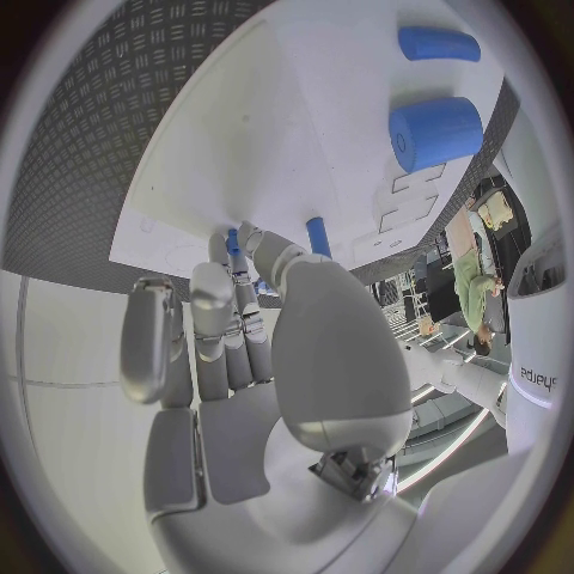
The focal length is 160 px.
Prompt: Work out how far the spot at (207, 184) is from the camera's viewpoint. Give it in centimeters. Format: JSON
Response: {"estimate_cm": 9.3}

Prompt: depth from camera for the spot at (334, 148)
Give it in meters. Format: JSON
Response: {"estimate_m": 0.086}

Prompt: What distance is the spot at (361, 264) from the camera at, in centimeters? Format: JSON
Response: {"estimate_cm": 32.0}

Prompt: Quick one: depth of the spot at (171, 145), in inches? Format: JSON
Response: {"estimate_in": 2.5}

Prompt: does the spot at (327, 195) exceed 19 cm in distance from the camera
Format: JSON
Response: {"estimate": false}

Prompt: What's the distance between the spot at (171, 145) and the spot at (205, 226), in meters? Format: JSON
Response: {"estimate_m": 0.072}

